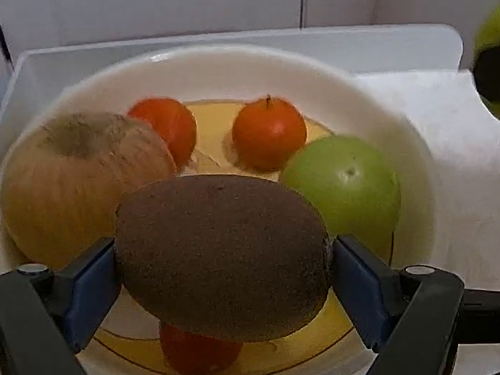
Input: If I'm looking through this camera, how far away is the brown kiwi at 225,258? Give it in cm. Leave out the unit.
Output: 12.6
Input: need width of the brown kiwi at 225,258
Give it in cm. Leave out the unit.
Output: 5.5
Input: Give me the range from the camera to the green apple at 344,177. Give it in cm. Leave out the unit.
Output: 20.4
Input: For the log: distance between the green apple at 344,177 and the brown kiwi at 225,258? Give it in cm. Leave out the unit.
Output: 9.1
